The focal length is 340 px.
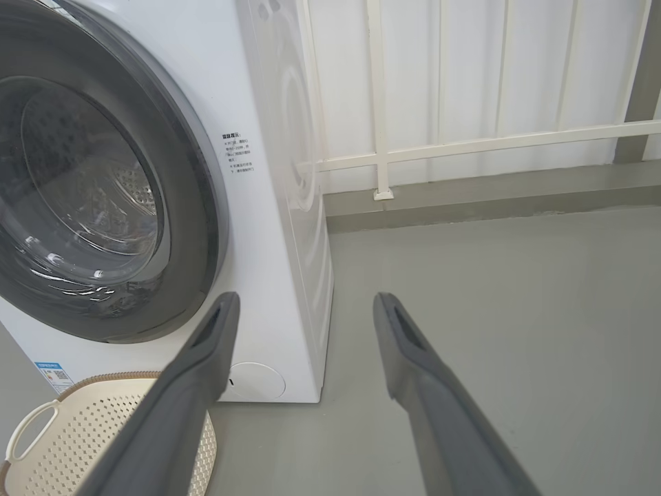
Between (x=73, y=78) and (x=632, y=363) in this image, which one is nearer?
(x=73, y=78)

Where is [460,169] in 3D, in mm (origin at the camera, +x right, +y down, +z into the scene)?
(485, -296, 1320)

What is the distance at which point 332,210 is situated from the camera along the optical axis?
1.211 meters

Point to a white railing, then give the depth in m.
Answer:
[474,140], 1.176 m

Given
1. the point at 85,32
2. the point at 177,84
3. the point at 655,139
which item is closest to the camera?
the point at 85,32

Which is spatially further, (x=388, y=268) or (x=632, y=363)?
(x=388, y=268)

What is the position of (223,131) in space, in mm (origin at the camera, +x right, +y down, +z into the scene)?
(-123, -134, 375)

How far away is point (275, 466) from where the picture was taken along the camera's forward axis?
519 millimetres

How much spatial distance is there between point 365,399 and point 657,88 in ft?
4.407

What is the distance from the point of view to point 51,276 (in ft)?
1.597

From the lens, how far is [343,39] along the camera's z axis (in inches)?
41.01

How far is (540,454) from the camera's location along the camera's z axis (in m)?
0.501

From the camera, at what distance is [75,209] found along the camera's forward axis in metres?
0.487

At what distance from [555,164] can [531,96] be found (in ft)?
0.997

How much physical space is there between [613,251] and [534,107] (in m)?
0.516

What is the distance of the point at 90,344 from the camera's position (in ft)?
1.844

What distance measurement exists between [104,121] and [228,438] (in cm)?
53.5

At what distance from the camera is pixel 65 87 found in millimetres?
346
